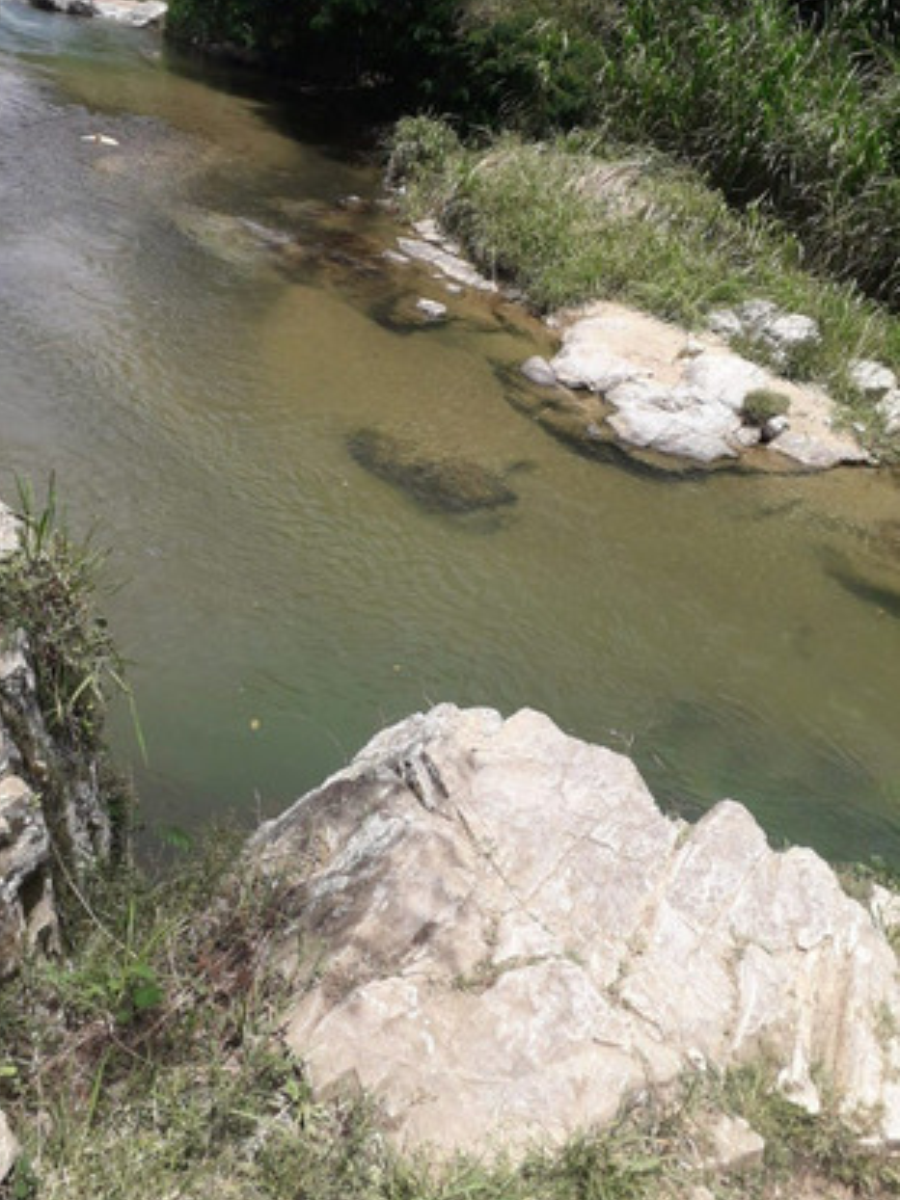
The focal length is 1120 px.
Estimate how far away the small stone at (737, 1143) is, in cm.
369.1
